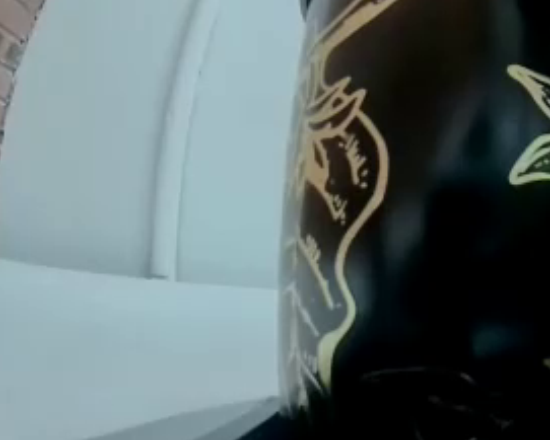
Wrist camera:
Operator: For pixel (x=295, y=305) and the black bottle @ (x=445, y=207), how much farther from the camera is the first? Tell me briefly.
Robot: Estimated 1.1 inches.
Operator: If you measured straight from the black bottle @ (x=445, y=207) to pixel (x=242, y=337) with a ruler, what would you get? Tell me briefly.
Robot: Around 12.5 inches, point to point.
Operator: Which one's nearer, pixel (x=250, y=116) or pixel (x=364, y=205)? Tell me briefly.
Robot: Pixel (x=364, y=205) is closer to the camera.
Operator: In this image, is pixel (x=242, y=337) over 21 inches away from the camera? Yes or no?
Robot: No.
Operator: Which is further into the scene, pixel (x=167, y=341) or pixel (x=212, y=325)? Tell me briefly.
Robot: Looks like pixel (x=212, y=325).
Operator: Pixel (x=266, y=126) — depth? Tell me briefly.
Robot: Its depth is about 22.4 inches.
Operator: How far from pixel (x=167, y=341) is pixel (x=250, y=116)? Tell me briefly.
Robot: Looks like 15.8 inches.
